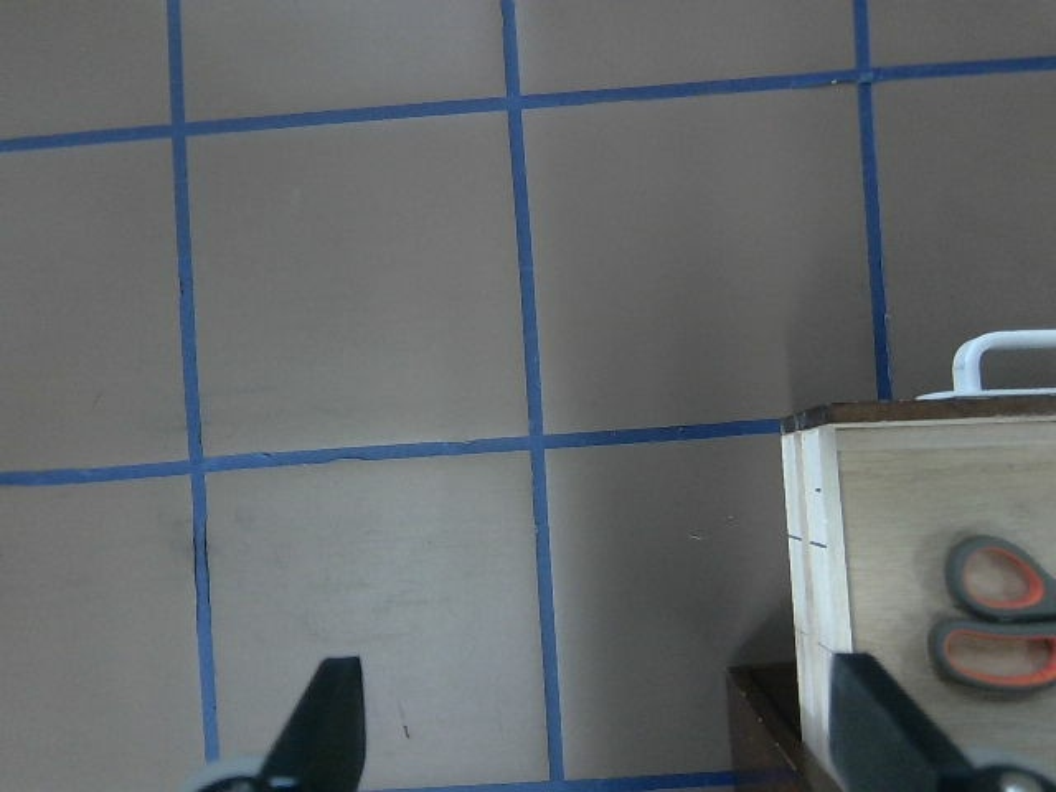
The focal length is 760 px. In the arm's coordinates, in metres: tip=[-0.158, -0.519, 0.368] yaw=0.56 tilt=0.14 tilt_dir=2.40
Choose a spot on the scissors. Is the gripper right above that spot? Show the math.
Scissors: pixel (999, 650)
Where the gripper would land: (571, 494)
Gap right in the image ≈ 0.220 m
Gap up in the image ≈ -0.069 m
Image right, in the arm's axes = (cos(yaw), sin(yaw)) = (cos(0.56), sin(0.56)) = (0.847, 0.531)
Image up, in the arm's axes = (-sin(yaw), cos(yaw)) = (-0.531, 0.847)
Move = gap right · image right + gap up · image up = 0.220 · (0.847, 0.531) + (-0.069) · (-0.531, 0.847) = (0.223, 0.058) m
New position = tip + move = (-0.158, -0.519) + (0.223, 0.058) = (0.065, -0.461) m
Length of the move = √(0.223² + 0.058²) = 0.230 m
Lined up (within 0.02 m)? 0.230 ≥ 0.02, so no
